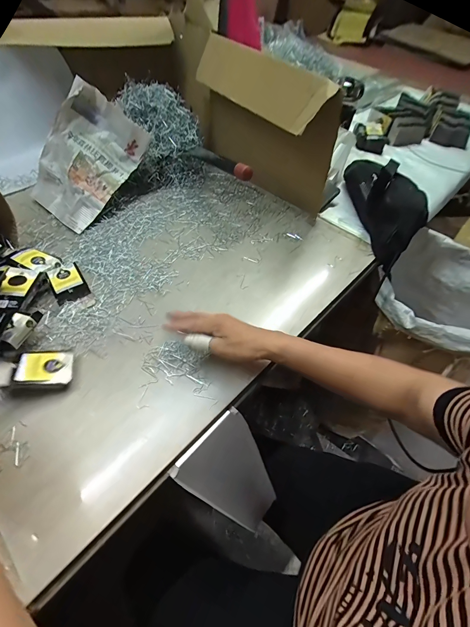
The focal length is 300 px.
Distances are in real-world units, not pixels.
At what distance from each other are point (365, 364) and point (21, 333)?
1.578 feet

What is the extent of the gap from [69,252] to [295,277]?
1.448 ft

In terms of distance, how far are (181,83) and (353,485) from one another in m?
0.993

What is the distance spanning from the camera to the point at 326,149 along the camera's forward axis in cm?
55.6

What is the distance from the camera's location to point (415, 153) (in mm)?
1013

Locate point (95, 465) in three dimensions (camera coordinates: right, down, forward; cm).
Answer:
(-17.3, 18.8, 36.9)

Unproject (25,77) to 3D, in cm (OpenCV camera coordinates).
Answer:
(-49.9, -56.1, 71.2)

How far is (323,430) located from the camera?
113.8 centimetres

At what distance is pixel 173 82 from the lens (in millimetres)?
744

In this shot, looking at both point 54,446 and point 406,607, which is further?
point 54,446

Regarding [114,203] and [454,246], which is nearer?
[114,203]

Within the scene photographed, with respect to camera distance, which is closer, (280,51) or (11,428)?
(11,428)

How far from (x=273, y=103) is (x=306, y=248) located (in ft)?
0.901

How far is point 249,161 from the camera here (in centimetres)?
79.3

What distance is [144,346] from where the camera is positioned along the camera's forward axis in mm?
468

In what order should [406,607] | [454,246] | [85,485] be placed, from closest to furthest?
[406,607], [85,485], [454,246]

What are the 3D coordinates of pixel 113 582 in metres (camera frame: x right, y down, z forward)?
(-0.193, 0.429, 0.477)

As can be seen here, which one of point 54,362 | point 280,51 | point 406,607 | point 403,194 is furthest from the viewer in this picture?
point 280,51

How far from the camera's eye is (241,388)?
43.8cm

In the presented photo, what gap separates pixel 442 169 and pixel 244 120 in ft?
2.584

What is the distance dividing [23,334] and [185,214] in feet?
1.314

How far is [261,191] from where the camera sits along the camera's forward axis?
739mm

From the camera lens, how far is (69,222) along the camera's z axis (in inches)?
24.90
